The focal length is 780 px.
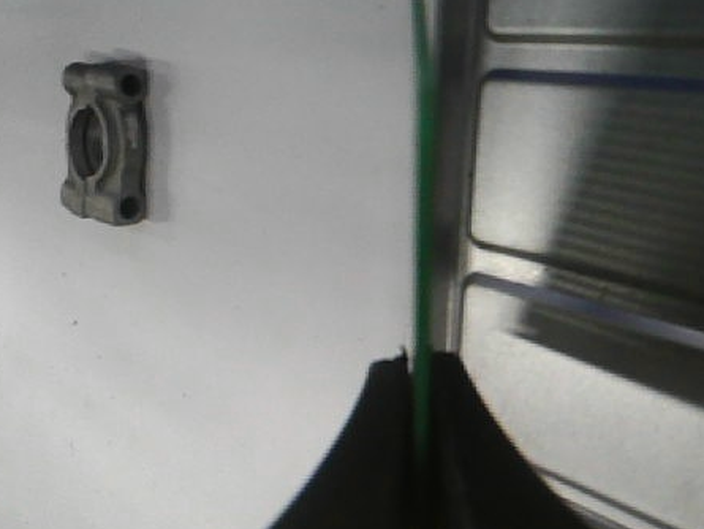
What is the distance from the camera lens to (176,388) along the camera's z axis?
273 millimetres

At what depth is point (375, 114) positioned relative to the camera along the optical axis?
0.614 ft

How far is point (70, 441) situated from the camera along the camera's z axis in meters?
0.34

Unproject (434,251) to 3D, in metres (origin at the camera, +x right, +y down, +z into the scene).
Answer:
(0.018, -0.003, 0.174)

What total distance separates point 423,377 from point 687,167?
63mm

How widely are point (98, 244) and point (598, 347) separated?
208mm

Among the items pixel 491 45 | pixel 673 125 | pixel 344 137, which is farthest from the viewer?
pixel 344 137

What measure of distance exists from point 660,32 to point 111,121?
18.4cm

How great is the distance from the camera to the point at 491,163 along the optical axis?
160 millimetres

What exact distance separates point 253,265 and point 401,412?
14.1cm

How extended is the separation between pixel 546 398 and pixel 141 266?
16.6cm

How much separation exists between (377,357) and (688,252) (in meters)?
0.09

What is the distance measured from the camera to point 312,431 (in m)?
0.22

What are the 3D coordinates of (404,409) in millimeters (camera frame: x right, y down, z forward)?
(7, 18, 98)

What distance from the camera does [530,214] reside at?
15.5 cm

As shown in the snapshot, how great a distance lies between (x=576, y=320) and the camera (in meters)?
0.15

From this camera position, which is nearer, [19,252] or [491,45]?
[491,45]

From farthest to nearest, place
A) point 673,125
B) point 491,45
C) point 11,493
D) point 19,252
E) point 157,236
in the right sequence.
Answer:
point 11,493, point 19,252, point 157,236, point 491,45, point 673,125

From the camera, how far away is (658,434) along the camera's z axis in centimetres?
14.3

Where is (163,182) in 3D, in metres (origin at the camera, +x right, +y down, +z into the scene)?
(-0.062, -0.027, 0.261)

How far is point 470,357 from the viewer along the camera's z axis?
17.2cm

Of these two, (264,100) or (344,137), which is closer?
(344,137)

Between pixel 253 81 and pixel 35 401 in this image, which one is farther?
pixel 35 401
